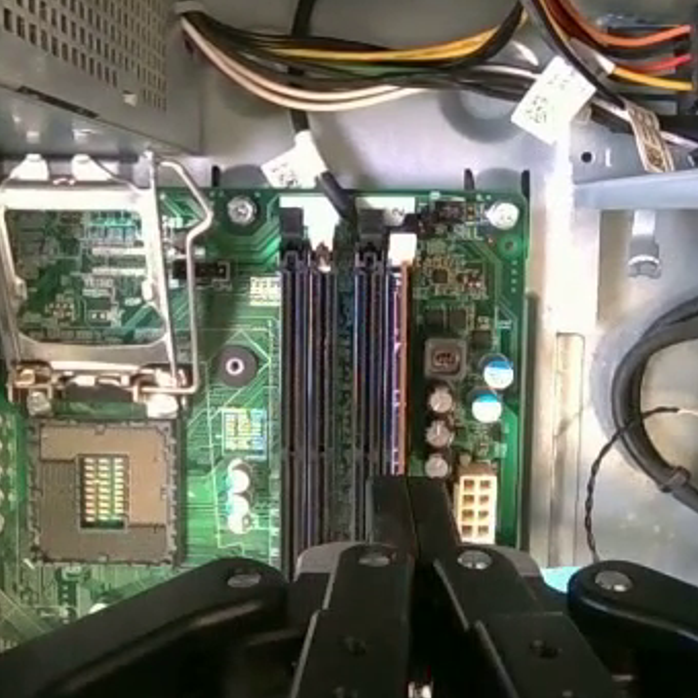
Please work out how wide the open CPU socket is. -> Approximately 1.6 in.
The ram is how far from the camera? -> Approximately 8.5 in.
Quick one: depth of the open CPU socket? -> Approximately 9.1 in.
